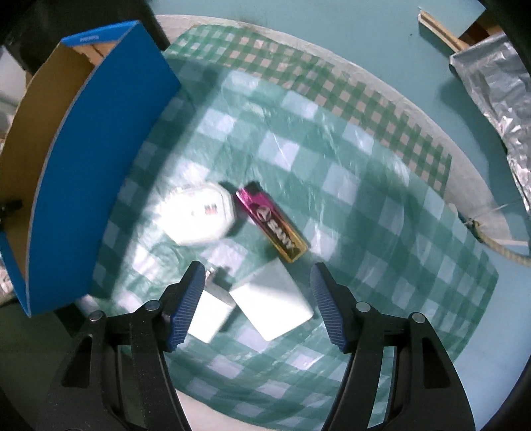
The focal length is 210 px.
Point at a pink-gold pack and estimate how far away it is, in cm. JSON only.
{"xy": [272, 225], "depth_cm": 17.3}
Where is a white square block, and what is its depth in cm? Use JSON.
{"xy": [275, 302], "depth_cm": 15.4}
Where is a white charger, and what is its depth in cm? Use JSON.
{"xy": [209, 312], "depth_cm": 15.9}
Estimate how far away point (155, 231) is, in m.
0.190
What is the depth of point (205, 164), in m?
0.189
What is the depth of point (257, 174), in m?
0.186
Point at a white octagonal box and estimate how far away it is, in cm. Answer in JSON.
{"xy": [199, 215], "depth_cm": 16.7}
